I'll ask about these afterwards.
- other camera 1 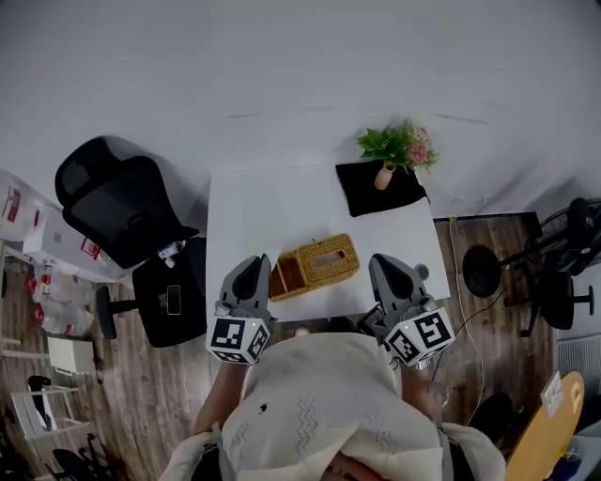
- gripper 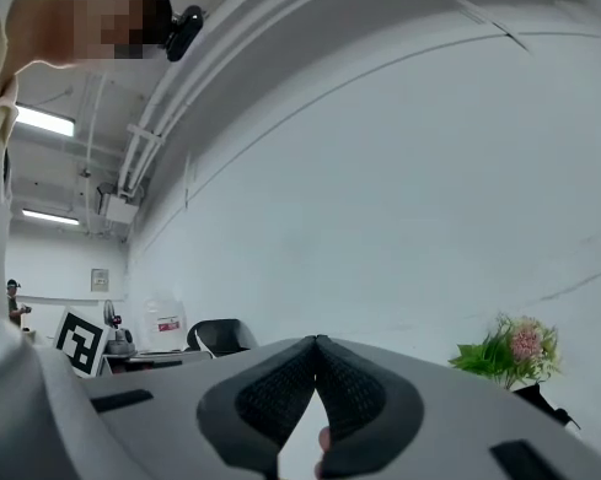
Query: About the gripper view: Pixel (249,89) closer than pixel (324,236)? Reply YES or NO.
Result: NO.
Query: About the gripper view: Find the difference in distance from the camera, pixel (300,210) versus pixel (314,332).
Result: ~0.127 meters.
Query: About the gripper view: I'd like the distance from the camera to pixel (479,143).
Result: ~0.398 meters.
